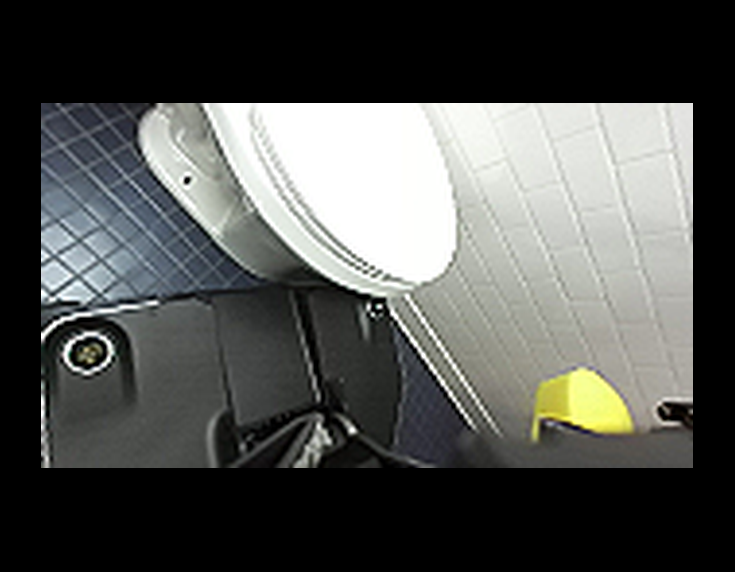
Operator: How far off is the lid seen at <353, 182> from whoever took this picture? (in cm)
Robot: 56.1 centimeters.
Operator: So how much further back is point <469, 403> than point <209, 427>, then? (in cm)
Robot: Point <469, 403> is farther by 91.6 centimeters.
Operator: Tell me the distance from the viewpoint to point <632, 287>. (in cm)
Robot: The camera is 73.0 centimeters from point <632, 287>.
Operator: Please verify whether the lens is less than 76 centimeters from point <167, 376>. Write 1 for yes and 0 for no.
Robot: 1
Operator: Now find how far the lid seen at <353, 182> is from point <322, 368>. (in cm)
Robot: My estimate is 36.8 centimeters.
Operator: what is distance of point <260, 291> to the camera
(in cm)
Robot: I'd estimate 70.7 centimeters.
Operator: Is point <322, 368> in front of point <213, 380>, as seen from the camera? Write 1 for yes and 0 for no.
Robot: 0
